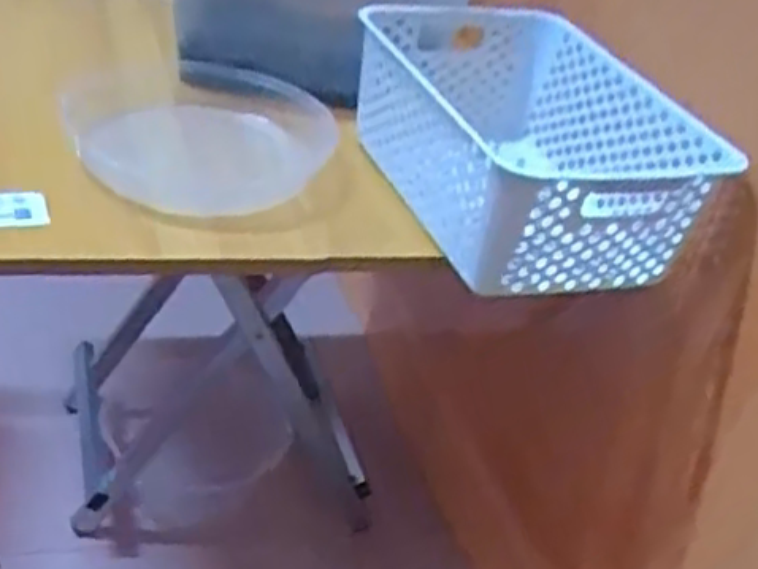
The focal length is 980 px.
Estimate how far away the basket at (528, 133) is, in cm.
81.0
